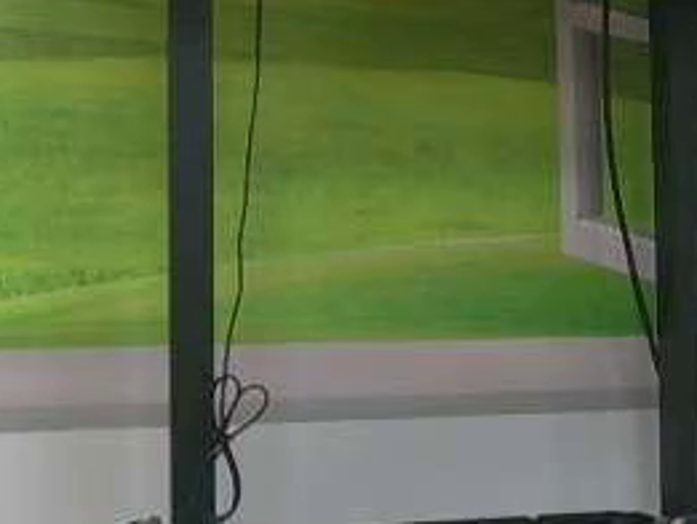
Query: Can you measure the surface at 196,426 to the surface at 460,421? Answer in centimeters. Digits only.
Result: 33.1
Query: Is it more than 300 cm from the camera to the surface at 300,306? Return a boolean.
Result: false
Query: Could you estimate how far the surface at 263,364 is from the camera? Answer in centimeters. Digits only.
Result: 111.8
